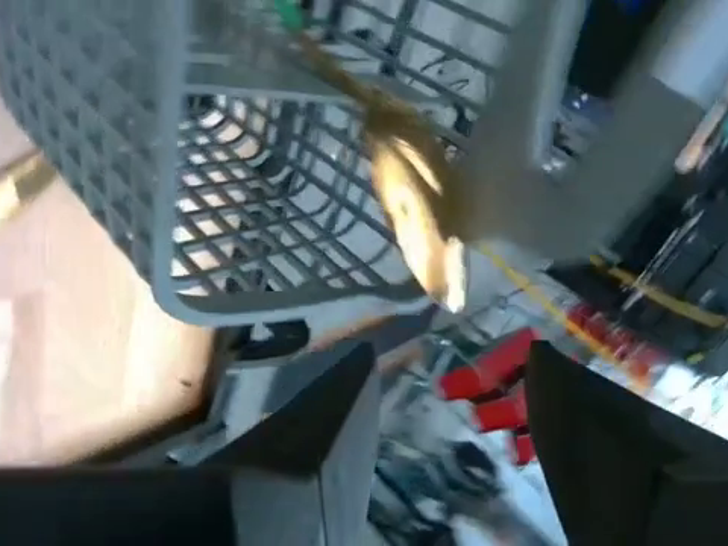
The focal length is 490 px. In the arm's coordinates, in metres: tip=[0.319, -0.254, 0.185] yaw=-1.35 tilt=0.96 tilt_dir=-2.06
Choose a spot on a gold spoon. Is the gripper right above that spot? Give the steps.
Gold spoon: at (419, 228)
Spot straight below the gripper: (58, 48)
Error right in the image ≈ 0.038 m
Error up in the image ≈ -0.018 m
Image right, in the arm's axes = (cos(yaw), sin(yaw)) = (cos(-1.35), sin(-1.35)) = (0.219, -0.976)
Image up, in the arm's axes = (-sin(yaw), cos(yaw)) = (0.976, 0.219)
Move = error right * image right + error up * image up = 0.038 * (0.219, -0.976) + (-0.018) * (0.976, 0.219) = (-0.009, -0.041) m
Goal = tip + move = (0.319, -0.254) + (-0.009, -0.041) = (0.310, -0.295) m
Distance to move = sqrt((-0.009)^2 + (-0.041)^2) = 0.042 m
Lined up (within 0.02 m)? 0.042 >= 0.02, so no
